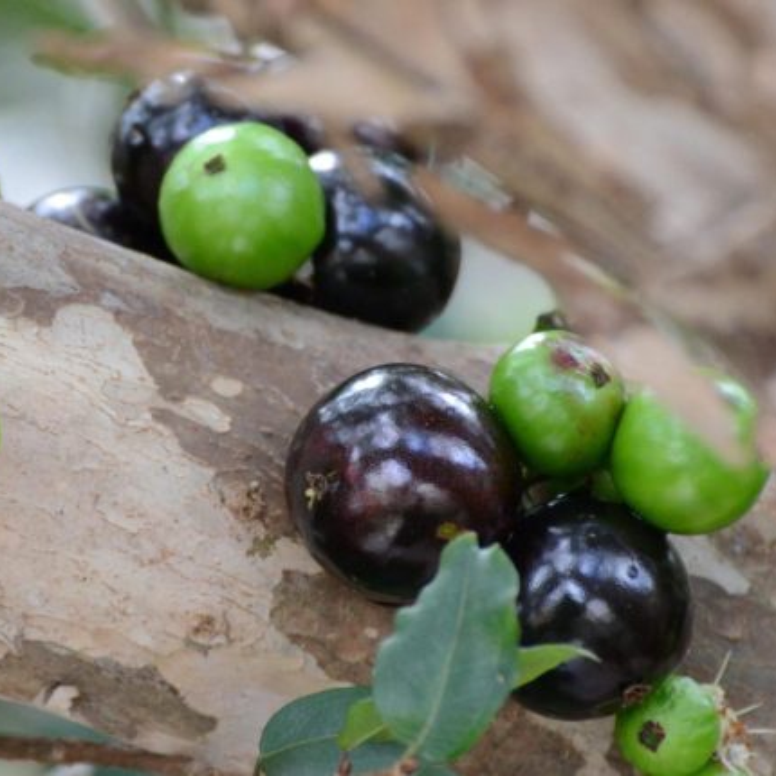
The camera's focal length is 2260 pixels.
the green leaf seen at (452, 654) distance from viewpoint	20.0 cm.
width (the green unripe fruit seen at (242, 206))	1.8 cm.
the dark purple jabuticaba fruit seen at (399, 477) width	2.2 cm.
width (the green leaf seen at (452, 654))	1.1 cm.
